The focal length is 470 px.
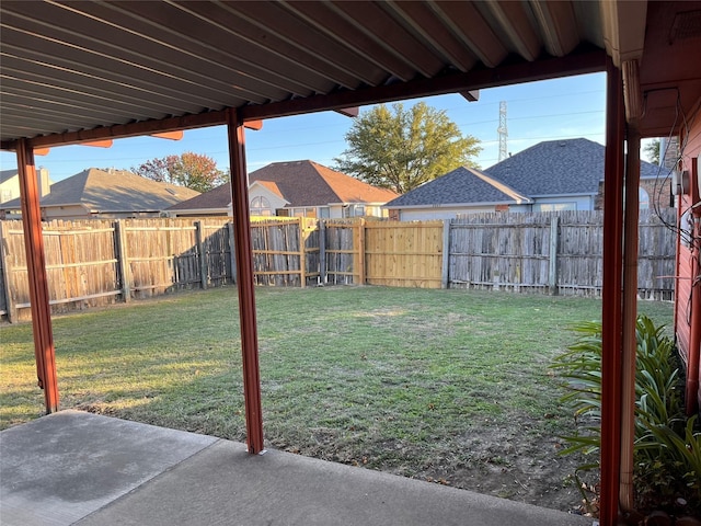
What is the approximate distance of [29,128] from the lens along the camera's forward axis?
3.49 meters

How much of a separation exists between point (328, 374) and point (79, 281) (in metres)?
6.45

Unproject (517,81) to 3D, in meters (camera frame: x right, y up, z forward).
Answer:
(0.79, 0.86, 2.21)

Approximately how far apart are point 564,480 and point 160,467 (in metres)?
2.49

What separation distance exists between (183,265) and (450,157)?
737 inches

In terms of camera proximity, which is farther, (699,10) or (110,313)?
(110,313)

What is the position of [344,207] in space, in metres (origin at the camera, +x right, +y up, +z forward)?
(-0.27, 2.47, 20.80)

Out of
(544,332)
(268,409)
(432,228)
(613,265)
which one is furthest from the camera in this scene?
(432,228)

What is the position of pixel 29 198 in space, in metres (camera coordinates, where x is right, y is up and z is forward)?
(-2.73, 0.54, 3.96)

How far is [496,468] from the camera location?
2.91 metres

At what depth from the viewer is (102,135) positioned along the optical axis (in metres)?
3.51

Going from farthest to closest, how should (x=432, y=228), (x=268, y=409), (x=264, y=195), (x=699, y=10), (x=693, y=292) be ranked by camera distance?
1. (x=264, y=195)
2. (x=432, y=228)
3. (x=268, y=409)
4. (x=693, y=292)
5. (x=699, y=10)

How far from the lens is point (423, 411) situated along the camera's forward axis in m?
3.78

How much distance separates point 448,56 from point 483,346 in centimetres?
414

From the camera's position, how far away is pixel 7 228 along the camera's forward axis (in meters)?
7.54

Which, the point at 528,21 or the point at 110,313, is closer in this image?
the point at 528,21

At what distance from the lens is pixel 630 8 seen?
100 cm

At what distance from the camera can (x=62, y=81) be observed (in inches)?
94.8

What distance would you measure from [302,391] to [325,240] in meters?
7.72

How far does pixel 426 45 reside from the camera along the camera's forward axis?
2.04m

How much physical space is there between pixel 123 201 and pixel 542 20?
20.0 m

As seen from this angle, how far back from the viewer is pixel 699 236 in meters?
3.05

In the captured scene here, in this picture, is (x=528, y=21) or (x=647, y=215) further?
(x=647, y=215)
